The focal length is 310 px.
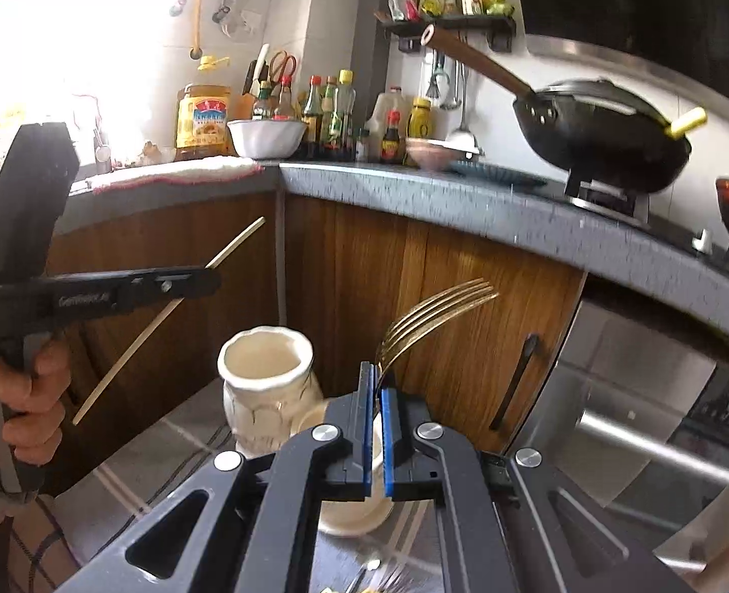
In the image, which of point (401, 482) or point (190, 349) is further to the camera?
point (190, 349)

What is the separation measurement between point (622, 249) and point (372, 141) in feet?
2.526

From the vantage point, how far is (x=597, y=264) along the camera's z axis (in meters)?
0.220

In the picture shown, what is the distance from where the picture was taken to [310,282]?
0.529m

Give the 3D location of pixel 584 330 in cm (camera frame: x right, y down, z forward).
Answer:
(23.2, 3.6, 26.7)

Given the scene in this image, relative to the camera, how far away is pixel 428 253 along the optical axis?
1.205 feet

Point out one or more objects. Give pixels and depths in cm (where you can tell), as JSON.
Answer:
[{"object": "white bowl", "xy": [266, 137], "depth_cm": 57.6}, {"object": "gold fork", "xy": [437, 308]}, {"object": "chopstick", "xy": [143, 335]}, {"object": "cream holder", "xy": [266, 384], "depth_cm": 22.0}, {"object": "black wok", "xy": [604, 137], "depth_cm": 29.6}, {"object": "grey countertop", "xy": [427, 193], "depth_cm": 31.3}]

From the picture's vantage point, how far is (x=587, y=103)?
10.91 inches

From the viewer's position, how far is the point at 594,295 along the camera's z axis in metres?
0.262

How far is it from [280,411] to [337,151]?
2.192 feet

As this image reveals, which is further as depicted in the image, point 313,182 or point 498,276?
point 313,182

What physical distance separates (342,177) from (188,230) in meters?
0.239

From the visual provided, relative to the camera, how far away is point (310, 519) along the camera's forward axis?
5.5 centimetres

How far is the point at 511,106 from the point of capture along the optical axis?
2.213 ft

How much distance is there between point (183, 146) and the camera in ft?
2.190

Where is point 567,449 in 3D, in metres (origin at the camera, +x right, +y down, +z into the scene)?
(0.264, 0.201, 0.305)

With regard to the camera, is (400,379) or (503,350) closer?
(503,350)

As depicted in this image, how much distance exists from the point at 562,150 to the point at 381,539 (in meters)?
0.570
